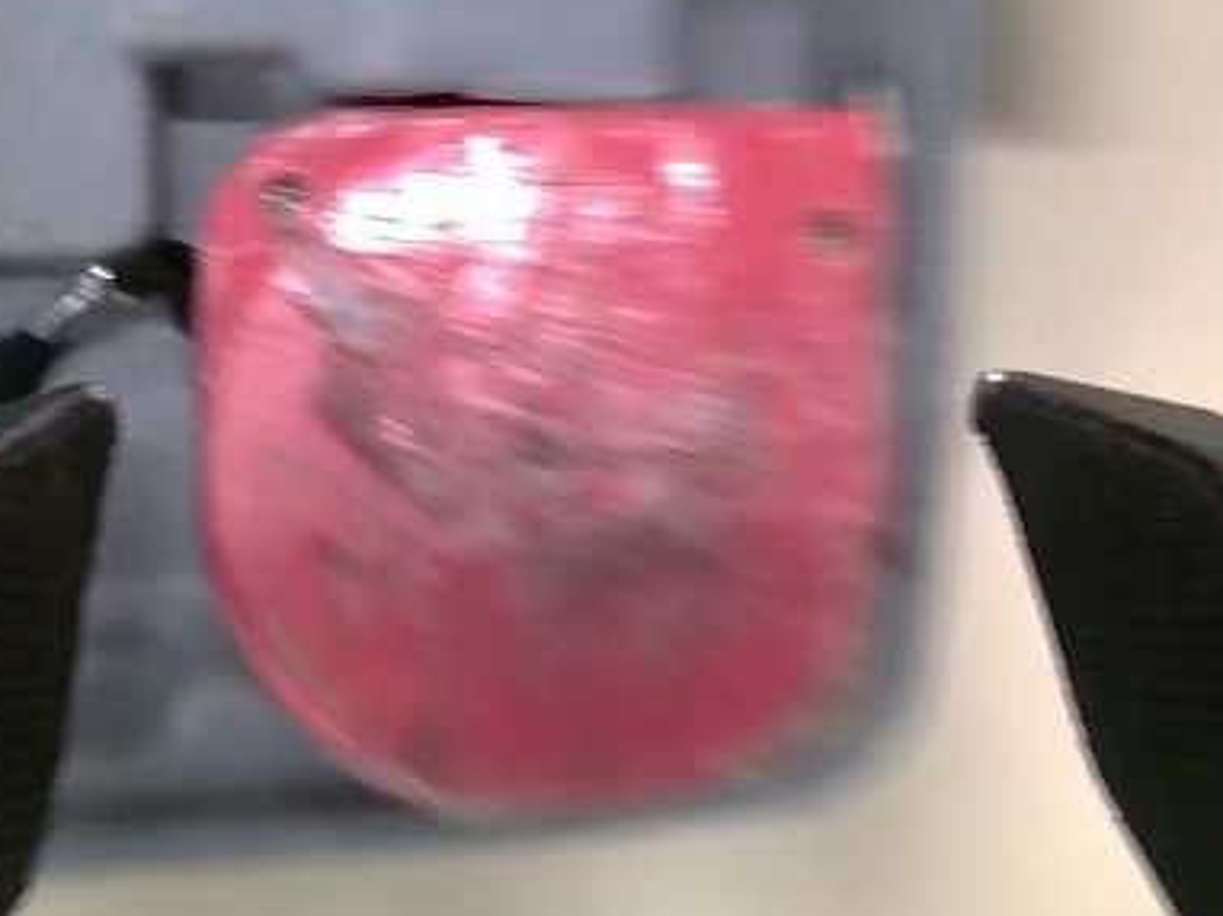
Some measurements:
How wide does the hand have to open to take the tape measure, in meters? 0.058 m
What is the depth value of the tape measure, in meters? 0.100 m
